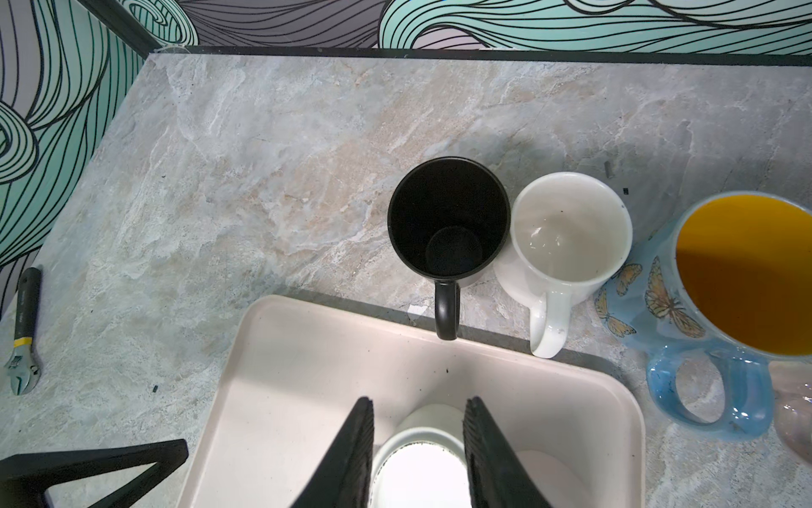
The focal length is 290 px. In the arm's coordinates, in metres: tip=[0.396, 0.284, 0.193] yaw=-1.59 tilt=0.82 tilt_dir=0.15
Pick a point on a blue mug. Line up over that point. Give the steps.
Blue mug: at (649, 313)
Spot straight below the gripper: (449, 377)
Error right in the picture ≈ 0.135 m
Error up in the picture ≈ 0.040 m
Picture right, in the arm's axes = (cos(yaw), sin(yaw)) = (cos(-1.59), sin(-1.59)) = (-0.019, -1.000)
Picture up, in the arm's axes = (-sin(yaw), cos(yaw)) = (1.000, -0.019)
Move = error right × picture right + error up × picture up = 0.135 × (-0.019, -1.000) + 0.040 × (1.000, -0.019) = (0.037, -0.136) m
Goal = tip + move = (0.396, 0.284) + (0.037, -0.136) = (0.433, 0.148) m
Distance to move = √(0.037² + (-0.136)²) = 0.141 m
Lined up before moving (within 0.02 m)? 0.141 ≥ 0.02, so no
